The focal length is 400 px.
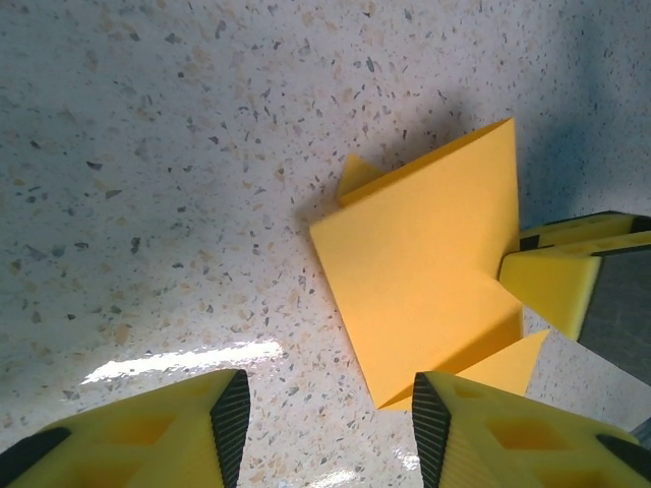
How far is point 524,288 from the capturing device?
0.171 m

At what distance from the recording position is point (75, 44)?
0.291 feet

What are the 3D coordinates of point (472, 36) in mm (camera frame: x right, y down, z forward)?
(63, -88, 167)

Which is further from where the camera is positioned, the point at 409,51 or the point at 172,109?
the point at 409,51

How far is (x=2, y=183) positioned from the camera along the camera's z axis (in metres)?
0.086

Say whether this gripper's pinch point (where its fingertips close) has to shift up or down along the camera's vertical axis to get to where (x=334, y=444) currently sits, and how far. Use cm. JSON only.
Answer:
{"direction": "down", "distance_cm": 4.9}

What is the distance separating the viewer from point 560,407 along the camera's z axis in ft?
1.002

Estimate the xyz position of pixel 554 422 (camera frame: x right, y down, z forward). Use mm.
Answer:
(38, 30, 65)

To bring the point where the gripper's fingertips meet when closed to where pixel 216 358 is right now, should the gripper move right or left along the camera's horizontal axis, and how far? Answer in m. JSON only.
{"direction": "left", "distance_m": 0.036}

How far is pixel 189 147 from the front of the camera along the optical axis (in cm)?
10.8

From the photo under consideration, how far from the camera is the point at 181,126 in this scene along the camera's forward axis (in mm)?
105

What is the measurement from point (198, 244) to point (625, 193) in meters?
0.332

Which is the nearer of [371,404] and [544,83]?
[371,404]

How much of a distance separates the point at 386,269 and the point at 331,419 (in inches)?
2.57

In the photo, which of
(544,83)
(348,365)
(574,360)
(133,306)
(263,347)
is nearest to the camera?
(133,306)

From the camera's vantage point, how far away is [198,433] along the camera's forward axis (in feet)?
0.204

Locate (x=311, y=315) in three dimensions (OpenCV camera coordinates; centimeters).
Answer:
(-0.5, 2.6, 14.3)

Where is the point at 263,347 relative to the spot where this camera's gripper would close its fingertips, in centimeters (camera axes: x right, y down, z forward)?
(-2.2, 0.1, 4.1)

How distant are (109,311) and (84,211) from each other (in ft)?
0.088

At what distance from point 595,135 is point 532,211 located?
0.274ft

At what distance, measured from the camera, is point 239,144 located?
0.116 m

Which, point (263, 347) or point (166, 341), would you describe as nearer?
point (166, 341)

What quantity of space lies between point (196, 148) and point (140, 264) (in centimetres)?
3.5

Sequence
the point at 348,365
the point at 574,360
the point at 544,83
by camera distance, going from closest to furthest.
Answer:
1. the point at 348,365
2. the point at 544,83
3. the point at 574,360

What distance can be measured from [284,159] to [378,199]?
35 millimetres

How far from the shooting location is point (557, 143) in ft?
0.744

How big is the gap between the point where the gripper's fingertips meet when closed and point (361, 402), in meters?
0.083
